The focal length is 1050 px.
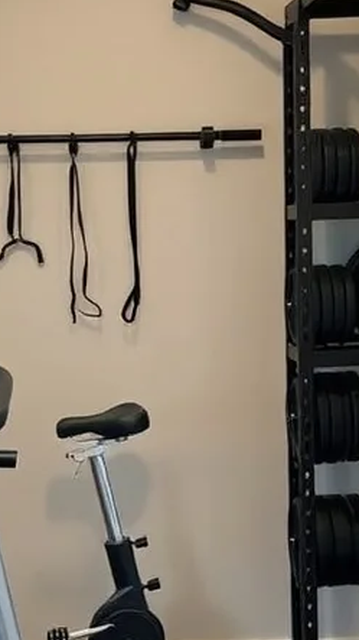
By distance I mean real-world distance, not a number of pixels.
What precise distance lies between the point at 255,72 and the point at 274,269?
0.61 m

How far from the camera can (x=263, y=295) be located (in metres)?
3.32

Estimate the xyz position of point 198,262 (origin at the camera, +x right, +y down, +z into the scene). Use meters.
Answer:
(0.06, -0.18, 3.29)

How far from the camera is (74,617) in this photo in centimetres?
335

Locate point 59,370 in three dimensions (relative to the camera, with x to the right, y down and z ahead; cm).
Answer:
(-38, 16, 327)

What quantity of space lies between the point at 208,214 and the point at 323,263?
39 centimetres

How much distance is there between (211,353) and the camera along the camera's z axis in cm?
332

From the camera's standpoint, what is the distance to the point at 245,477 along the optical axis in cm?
336

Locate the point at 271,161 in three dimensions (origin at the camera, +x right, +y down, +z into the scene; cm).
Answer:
(29, -49, 327)

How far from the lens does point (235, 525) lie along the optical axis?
337 cm

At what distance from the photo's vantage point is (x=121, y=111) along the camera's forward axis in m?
3.23

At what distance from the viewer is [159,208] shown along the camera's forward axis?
326 cm

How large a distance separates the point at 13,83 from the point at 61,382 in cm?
92

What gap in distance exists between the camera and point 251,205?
329 cm

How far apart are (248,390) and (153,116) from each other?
91cm

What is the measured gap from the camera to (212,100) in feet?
10.7

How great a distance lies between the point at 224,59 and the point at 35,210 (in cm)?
74

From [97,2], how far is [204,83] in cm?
40
